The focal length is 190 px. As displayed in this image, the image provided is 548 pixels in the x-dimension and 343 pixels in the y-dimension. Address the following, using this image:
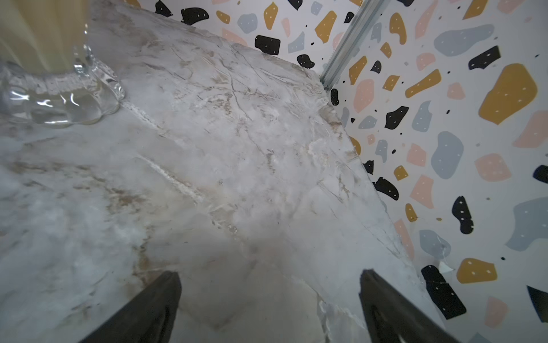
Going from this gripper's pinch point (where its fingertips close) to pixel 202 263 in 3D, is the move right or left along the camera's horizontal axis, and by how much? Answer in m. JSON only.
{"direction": "left", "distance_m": 0.052}

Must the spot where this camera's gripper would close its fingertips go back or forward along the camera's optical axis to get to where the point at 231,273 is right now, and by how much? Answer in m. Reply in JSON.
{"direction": "forward", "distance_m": 0.056}

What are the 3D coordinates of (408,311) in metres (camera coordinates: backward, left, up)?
(-0.067, -0.048, -0.046)

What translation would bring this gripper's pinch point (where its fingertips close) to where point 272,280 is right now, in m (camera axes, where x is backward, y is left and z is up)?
(-0.066, -0.001, -0.035)

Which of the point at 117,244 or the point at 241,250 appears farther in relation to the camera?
the point at 241,250

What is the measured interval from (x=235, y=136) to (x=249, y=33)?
27.3 cm

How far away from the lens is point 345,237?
0.217 m

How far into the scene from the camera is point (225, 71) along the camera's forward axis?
0.301 metres

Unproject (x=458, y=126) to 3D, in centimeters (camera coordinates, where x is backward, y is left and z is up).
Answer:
(-26.1, -25.6, 5.5)

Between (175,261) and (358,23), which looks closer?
(175,261)

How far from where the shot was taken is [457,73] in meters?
0.266

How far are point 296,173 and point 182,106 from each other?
0.154 metres

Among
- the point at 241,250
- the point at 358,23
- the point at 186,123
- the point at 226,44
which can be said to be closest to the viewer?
the point at 241,250

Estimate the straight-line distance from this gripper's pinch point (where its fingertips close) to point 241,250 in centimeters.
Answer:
7.4

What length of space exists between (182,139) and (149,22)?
223 millimetres

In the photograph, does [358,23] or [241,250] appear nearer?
[241,250]

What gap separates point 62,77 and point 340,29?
468 millimetres

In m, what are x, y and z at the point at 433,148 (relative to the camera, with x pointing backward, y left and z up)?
(-0.285, -0.243, 0.030)

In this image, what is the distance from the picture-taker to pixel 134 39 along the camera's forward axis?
0.842 feet

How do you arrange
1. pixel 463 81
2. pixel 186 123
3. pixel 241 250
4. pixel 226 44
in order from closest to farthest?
pixel 241 250
pixel 186 123
pixel 463 81
pixel 226 44

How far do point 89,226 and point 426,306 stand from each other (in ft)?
1.057

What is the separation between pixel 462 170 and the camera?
0.831ft

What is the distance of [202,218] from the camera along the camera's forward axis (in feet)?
0.541

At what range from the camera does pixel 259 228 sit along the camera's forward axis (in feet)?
0.592

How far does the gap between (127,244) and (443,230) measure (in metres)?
0.367

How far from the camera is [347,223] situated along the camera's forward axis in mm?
229

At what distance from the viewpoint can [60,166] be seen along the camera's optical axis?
0.144m
